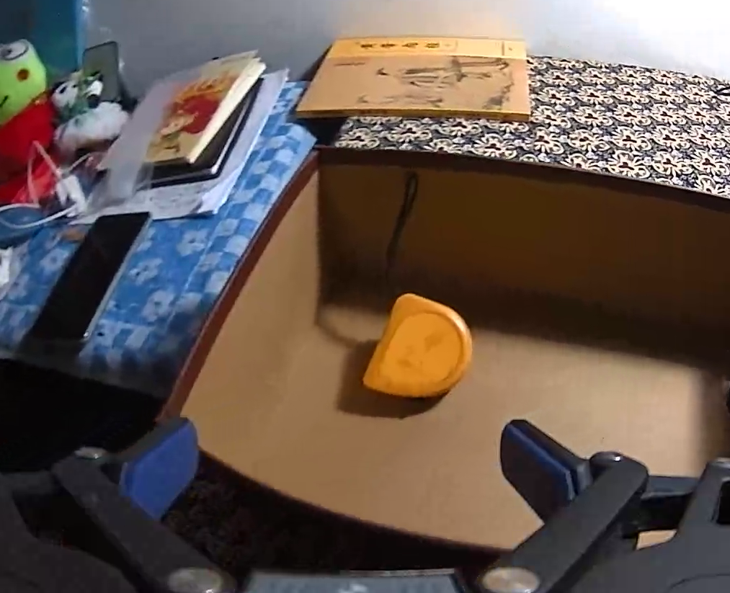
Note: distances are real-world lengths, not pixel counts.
* **direct distance the spot at (27, 186)–the spot at (339, 493):** 52.9 centimetres.
* **nearer of the spot at (339, 493) and the spot at (429, 132):** The spot at (339, 493).
* **the spot at (212, 227) distance from lens:** 48.4 centimetres.
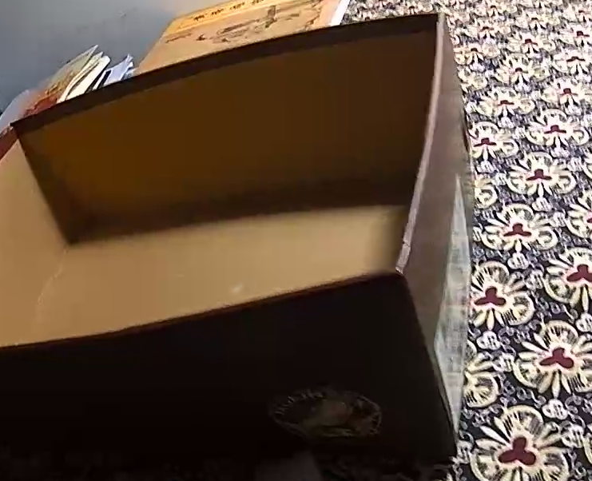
* **direct distance the spot at (495, 89)–the spot at (188, 273):** 26.1 centimetres.
* **nearer of the spot at (493, 177) and the spot at (154, 63):** The spot at (493, 177).
* **the spot at (95, 300) distance from lens:** 39.2 centimetres.
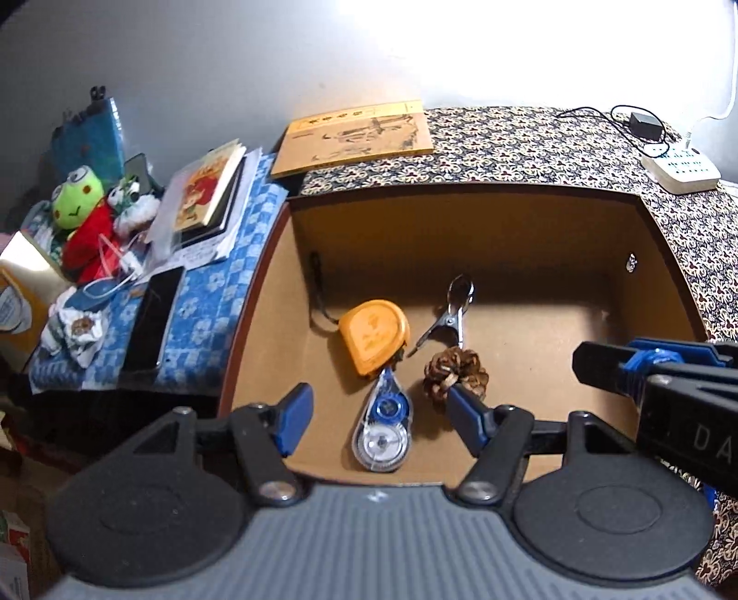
* **direct distance the spot at (116, 163)–the spot at (539, 207):** 73.0 centimetres.
* **nearer of the spot at (215, 177) and the spot at (462, 275):** The spot at (462, 275).
* **the spot at (539, 207) distance from lens:** 25.8 centimetres.
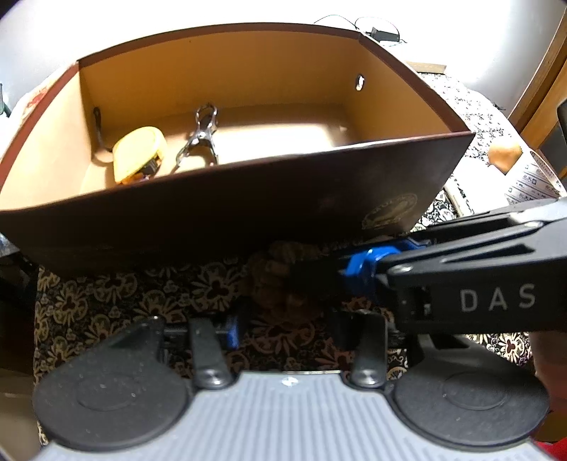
* **direct distance the spot at (165, 133)–the spot at (168, 112):** 3.4 centimetres.
* **nearer of the spot at (372, 27) and the spot at (168, 112):** The spot at (168, 112).
* **the spot at (165, 133) distance from lens:** 24.9 centimetres.
